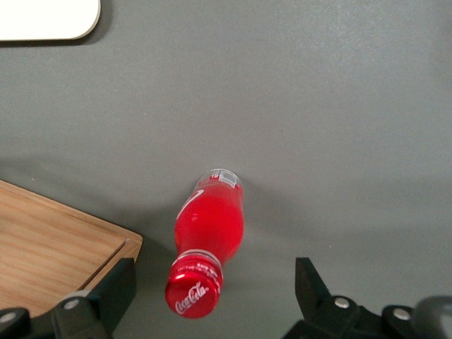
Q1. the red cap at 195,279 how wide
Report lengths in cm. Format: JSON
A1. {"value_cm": 2.6}

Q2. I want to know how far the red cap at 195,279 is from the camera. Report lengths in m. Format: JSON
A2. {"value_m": 0.129}

